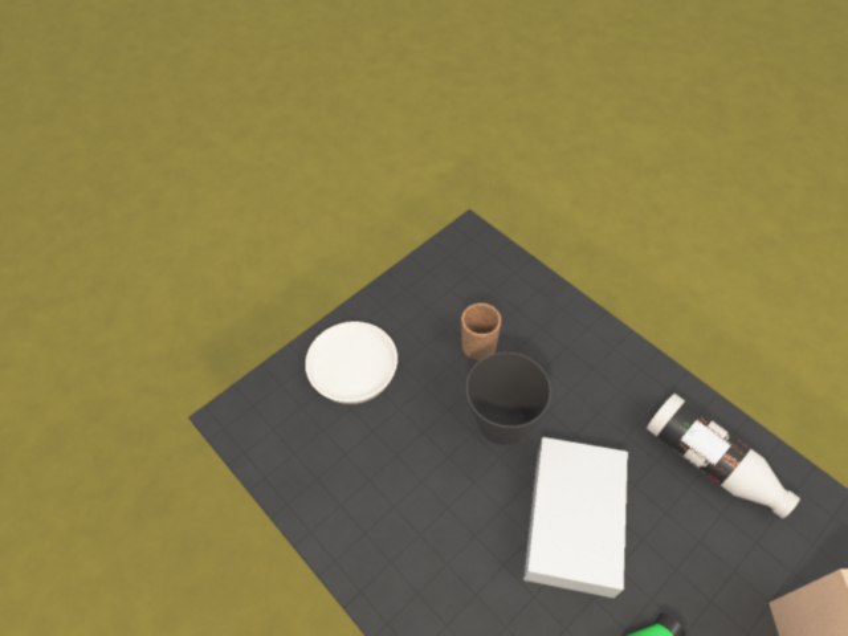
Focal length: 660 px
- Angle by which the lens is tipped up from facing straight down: 34°
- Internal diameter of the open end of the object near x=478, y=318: 45 mm
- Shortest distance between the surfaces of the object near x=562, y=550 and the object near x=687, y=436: 54 mm
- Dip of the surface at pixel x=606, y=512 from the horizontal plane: 0°
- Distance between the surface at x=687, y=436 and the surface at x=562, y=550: 207 mm
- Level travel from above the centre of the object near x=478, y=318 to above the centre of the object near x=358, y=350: 176 mm
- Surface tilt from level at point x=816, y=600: 90°
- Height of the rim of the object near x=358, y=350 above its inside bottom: 16 mm
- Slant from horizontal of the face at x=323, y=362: 0°
